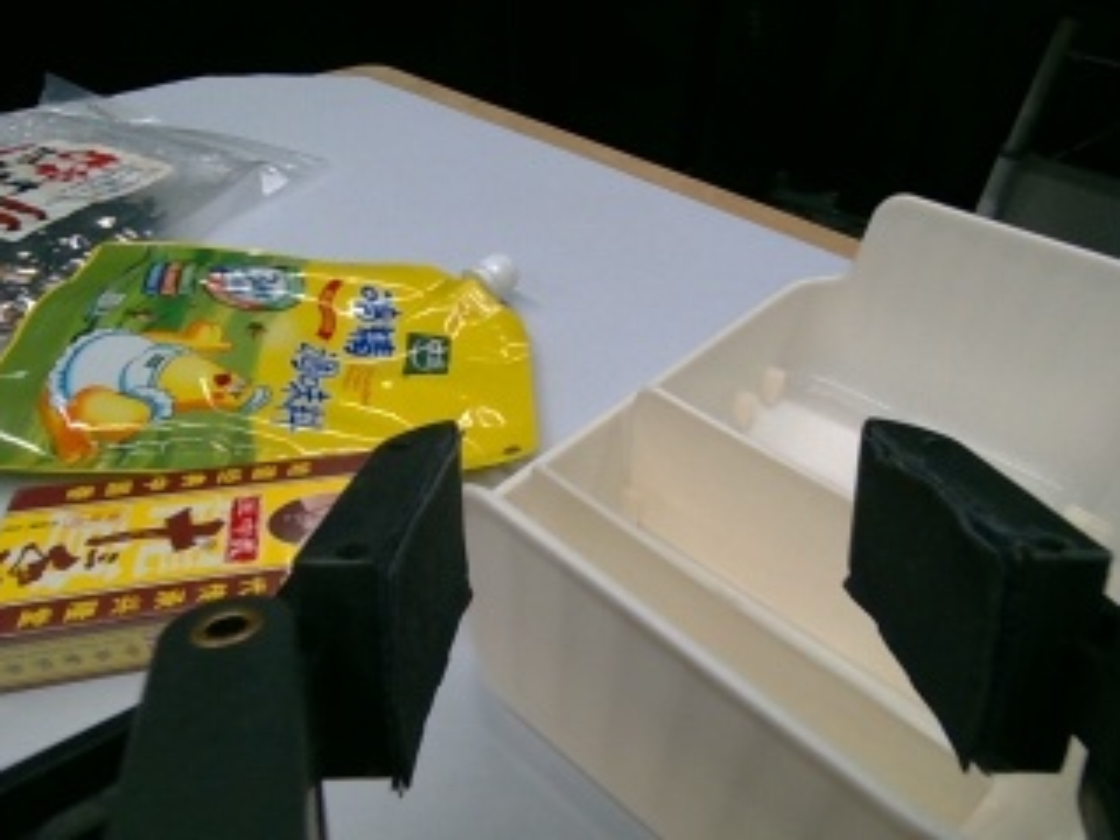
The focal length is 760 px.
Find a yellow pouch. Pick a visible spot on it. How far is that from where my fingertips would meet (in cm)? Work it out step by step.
Where the fingertips would meet: at (653, 464), depth: about 11.2 cm
Yellow pouch: at (201, 358), depth: about 29.7 cm
Ahead = object depth - fingertip depth = 29.7 - 11.2 = 18.5 cm
Right of the fingertips: about -16.3 cm
Down from the fingertips: about -3.0 cm
Distance = sqrt(ahead^2 + right^2 + down^2) = sqrt(18.5^2 + (-16.3)^2 + (-3.0)^2) = 24.8 cm
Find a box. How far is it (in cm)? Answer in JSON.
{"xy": [680, 645], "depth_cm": 13.1}
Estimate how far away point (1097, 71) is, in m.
1.630
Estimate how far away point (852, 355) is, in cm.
33.1
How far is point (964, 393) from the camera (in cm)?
30.9
